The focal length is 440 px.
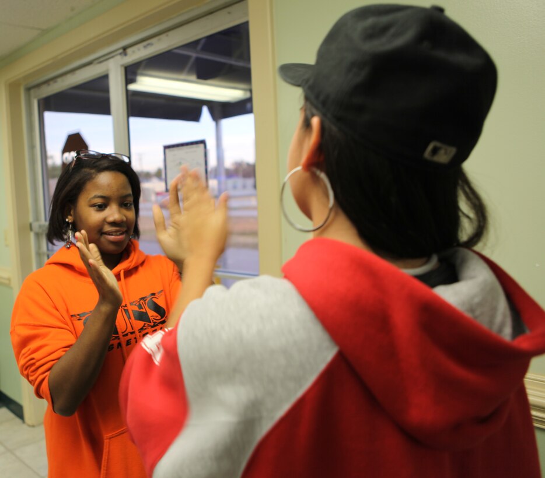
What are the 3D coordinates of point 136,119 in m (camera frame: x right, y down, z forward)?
(-0.75, -0.67, 2.47)

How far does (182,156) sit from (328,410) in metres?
1.86

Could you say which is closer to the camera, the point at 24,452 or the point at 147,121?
the point at 147,121

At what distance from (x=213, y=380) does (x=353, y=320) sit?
0.17m

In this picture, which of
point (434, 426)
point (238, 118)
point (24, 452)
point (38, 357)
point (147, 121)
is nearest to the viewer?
point (434, 426)

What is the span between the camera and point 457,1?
1177mm

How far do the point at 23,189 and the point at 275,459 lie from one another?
330 cm

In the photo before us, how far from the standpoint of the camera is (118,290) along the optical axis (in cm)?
103

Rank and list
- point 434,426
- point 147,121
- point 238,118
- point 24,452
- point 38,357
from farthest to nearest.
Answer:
point 24,452
point 147,121
point 238,118
point 38,357
point 434,426

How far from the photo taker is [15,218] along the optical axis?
3.17m

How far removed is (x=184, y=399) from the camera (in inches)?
20.6

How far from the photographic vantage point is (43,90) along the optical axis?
3.08 m

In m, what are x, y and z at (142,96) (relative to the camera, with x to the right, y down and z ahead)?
(-0.72, -0.78, 2.44)

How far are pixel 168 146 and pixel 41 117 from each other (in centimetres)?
154

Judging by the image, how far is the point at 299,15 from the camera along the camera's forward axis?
1.50m

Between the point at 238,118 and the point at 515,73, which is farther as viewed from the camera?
the point at 238,118

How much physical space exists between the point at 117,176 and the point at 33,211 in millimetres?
2231

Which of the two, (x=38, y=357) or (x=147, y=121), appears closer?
(x=38, y=357)

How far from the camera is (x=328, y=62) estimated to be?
53 centimetres

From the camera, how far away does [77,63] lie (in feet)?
8.91

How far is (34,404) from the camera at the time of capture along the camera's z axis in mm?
3176

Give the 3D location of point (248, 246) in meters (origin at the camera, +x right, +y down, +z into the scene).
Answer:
(-0.11, 0.03, 1.93)

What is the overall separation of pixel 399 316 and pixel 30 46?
319cm
